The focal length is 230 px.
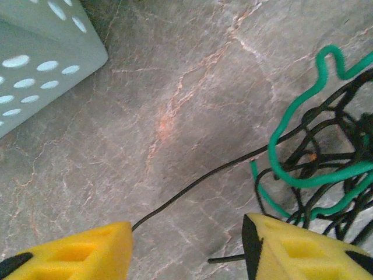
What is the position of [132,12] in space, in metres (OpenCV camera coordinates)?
(-0.029, -0.071, 0.127)

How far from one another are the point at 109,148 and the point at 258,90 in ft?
0.308

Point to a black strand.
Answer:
(174, 197)

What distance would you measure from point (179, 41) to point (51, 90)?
0.074m

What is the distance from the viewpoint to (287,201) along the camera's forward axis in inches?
4.97

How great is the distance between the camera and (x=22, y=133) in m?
0.153

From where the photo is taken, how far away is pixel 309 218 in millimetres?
118

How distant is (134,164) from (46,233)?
8.8cm

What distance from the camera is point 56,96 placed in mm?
134

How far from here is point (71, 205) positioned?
0.507 feet

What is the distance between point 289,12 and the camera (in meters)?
0.112

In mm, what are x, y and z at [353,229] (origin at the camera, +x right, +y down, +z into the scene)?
(90, 47, 121)

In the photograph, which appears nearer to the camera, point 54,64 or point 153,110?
point 54,64

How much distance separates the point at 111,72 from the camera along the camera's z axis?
0.135 metres

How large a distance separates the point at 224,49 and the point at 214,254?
0.119m

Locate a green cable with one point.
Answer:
(273,148)

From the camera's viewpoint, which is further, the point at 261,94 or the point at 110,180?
the point at 110,180

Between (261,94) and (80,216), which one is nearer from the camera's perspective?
(261,94)

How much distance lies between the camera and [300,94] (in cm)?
11.7
